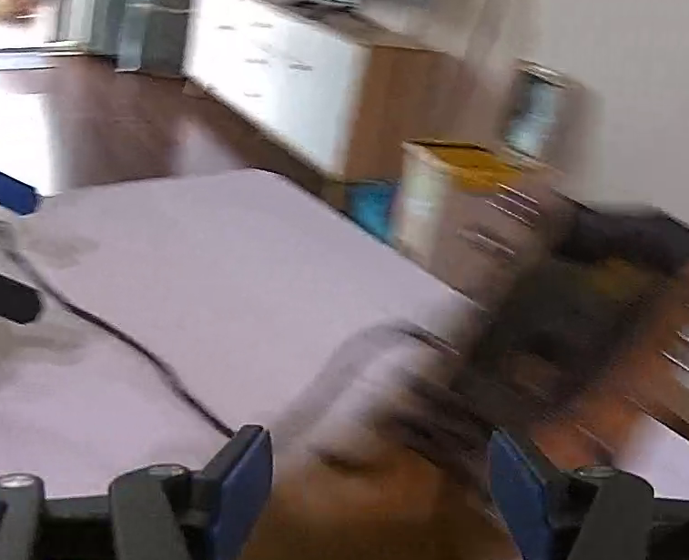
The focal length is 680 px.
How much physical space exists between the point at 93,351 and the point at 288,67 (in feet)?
6.83

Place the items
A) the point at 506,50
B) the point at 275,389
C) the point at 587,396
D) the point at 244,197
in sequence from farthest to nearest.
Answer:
the point at 506,50 → the point at 244,197 → the point at 275,389 → the point at 587,396

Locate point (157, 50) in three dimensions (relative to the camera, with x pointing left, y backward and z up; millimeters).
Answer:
(958, -3224, 1159)

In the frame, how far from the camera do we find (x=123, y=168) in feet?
7.37

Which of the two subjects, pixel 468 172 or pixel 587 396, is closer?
pixel 587 396

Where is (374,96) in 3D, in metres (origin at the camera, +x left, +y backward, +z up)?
(-0.090, -2.053, 0.569)

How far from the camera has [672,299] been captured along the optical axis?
0.20 meters

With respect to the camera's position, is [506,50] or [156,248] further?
[506,50]

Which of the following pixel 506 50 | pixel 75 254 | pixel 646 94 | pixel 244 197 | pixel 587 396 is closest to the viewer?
pixel 587 396

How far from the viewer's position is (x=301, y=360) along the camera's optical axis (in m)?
0.39

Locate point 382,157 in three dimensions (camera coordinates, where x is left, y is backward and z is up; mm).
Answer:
(-122, -2184, 399)

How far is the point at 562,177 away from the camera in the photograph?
178.4 cm

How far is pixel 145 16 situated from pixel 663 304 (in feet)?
11.14

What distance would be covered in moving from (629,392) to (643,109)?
5.123 feet

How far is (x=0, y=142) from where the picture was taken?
2272mm

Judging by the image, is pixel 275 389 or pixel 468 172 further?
pixel 468 172

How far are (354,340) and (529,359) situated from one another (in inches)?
8.39

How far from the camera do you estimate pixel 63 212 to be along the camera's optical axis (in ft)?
1.60

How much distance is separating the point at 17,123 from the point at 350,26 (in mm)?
1389

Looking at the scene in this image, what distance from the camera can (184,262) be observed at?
1.507ft

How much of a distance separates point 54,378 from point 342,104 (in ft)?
6.04

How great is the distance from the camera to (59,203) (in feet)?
1.64

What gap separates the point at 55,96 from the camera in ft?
9.24
